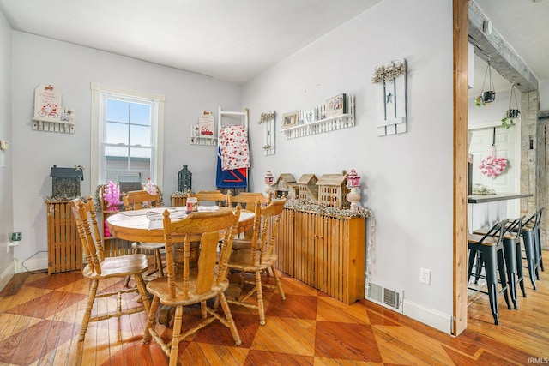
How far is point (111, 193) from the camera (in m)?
3.348
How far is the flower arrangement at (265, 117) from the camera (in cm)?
396.3
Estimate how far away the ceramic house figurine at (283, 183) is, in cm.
338.7
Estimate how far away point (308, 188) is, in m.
3.018
